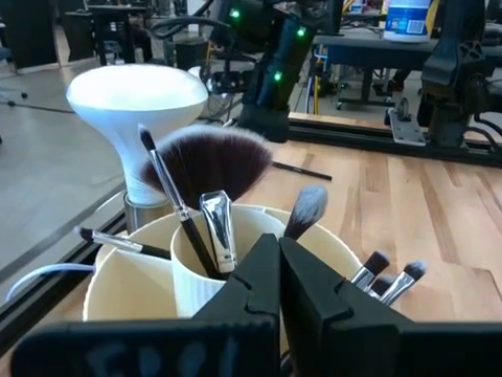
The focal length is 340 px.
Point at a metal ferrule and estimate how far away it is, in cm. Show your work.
Location: (213, 200)
Edges: (214, 192), (221, 272)
Apparent size = sqrt((221 - 214)^2 + (272 - 192)^2) = 80 px
Physical size ≈ 4.4 cm
Distance = focal length * physical size / apparent size = 340 * 4.4 / 80 = 18.7 cm
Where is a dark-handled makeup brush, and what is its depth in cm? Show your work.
Location: (309, 208)
Edges: (293, 207), (320, 218)
Apparent size = sqrt((320 - 293)^2 + (218 - 207)^2) = 29 px
Physical size ≈ 1.1 cm
Distance = focal length * physical size / apparent size = 340 * 1.1 / 29 = 12.9 cm
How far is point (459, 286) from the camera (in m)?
0.307
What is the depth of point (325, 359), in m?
0.062
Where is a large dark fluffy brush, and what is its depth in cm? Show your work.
Location: (219, 158)
Edges: (202, 125), (237, 198)
Apparent size = sqrt((237 - 202)^2 + (198 - 125)^2) = 81 px
Physical size ≈ 4.5 cm
Distance = focal length * physical size / apparent size = 340 * 4.5 / 81 = 18.9 cm
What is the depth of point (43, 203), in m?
1.944
